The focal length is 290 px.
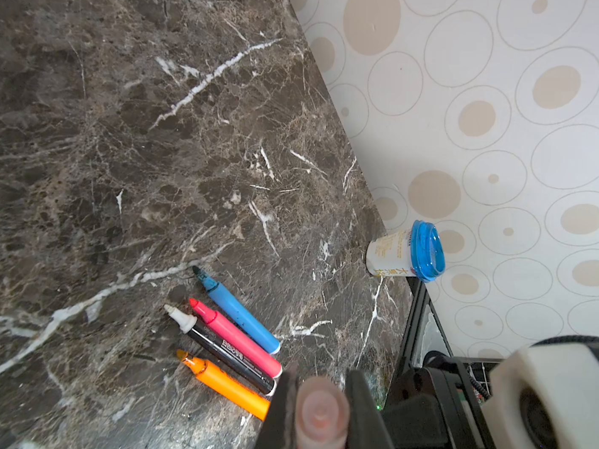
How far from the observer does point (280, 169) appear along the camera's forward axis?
1.243ft

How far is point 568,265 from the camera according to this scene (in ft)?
1.693

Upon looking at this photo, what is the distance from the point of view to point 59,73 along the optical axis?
22.1 centimetres

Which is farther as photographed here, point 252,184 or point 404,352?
point 404,352

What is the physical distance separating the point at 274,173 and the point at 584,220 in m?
0.549

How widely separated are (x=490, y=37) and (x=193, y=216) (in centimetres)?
50.2

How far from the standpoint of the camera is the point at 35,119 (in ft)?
0.676

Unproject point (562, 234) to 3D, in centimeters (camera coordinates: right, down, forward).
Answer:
(49.1, 1.7, 49.6)

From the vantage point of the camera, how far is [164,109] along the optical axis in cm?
27.6

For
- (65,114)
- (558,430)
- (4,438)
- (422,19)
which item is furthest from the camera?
(422,19)

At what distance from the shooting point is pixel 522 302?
0.596 m

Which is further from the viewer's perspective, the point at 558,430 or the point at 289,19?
the point at 289,19

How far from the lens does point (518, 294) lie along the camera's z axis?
59.2 centimetres

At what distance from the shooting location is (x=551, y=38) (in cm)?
39.0

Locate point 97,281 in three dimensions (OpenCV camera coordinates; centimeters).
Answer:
(-14.2, 3.7, 21.3)

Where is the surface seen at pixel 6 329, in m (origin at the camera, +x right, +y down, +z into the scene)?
(-0.168, 0.057, 0.178)

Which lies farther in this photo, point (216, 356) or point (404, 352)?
point (404, 352)

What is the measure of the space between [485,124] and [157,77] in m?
0.505

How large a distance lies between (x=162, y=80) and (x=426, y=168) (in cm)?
48.3

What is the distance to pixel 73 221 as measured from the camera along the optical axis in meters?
0.210

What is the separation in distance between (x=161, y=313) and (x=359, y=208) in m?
0.368

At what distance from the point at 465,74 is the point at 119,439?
1.997 feet

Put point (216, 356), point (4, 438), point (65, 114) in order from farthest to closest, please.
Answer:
point (216, 356), point (65, 114), point (4, 438)
